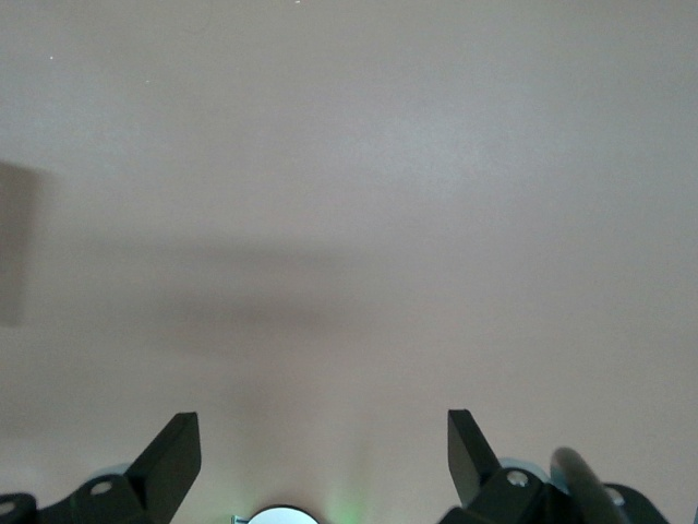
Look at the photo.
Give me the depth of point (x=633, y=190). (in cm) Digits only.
61
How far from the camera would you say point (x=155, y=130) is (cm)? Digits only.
61
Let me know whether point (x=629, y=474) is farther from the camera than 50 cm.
yes
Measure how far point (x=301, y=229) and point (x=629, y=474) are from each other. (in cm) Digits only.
66
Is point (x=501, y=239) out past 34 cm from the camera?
yes
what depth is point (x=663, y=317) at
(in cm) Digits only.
63
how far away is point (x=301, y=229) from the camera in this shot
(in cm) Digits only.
63
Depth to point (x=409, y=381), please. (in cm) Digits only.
66
